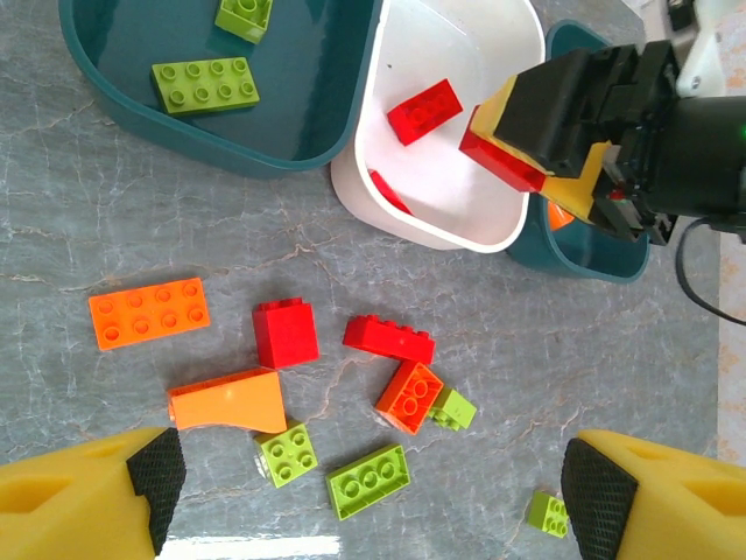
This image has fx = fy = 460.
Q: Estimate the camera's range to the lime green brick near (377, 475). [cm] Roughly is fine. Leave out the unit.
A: 34
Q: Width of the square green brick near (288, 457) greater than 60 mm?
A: No
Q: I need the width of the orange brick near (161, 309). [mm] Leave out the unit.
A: 32
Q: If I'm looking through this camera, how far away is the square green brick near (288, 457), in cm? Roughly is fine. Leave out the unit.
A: 30
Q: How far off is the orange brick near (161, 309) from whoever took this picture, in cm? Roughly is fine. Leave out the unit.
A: 28
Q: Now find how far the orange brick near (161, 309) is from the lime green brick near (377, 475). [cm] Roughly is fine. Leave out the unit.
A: 19
